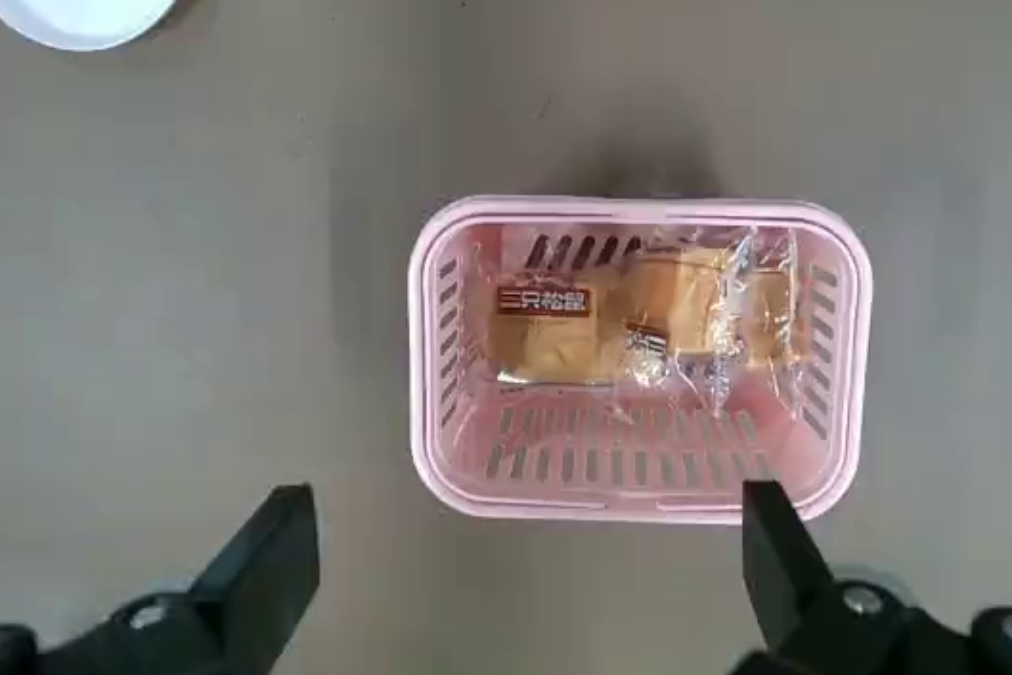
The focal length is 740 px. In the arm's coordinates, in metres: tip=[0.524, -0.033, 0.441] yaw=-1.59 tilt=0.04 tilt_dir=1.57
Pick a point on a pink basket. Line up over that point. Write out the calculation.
Pink basket: at (542, 454)
Where the gripper would land: (588, 233)
Gap right in the picture ≈ -0.031 m
Gap up in the picture ≈ -0.145 m
Picture right, in the arm's axes = (cos(yaw), sin(yaw)) = (cos(-1.59), sin(-1.59)) = (-0.019, -1.000)
Picture up, in the arm's axes = (-sin(yaw), cos(yaw)) = (1.000, -0.019)
Move = gap right × picture right + gap up × picture up = -0.031 × (-0.019, -1.000) + (-0.145) × (1.000, -0.019) = (-0.144, 0.034) m
New position = tip + move = (0.524, -0.033) + (-0.144, 0.034) = (0.380, 0.001) m
Distance to move = √((-0.144)² + 0.034²) = 0.148 m
Lined up to begin with (within 0.02 m)? 0.148 ≥ 0.02, so no
